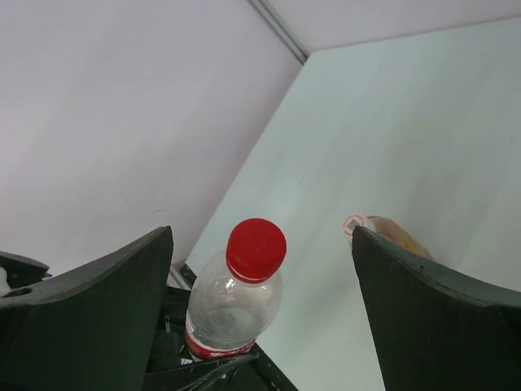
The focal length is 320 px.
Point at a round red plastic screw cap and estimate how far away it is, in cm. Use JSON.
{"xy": [257, 248], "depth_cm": 16.1}
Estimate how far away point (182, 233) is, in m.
0.90
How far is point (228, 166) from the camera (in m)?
0.92
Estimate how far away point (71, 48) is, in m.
0.66
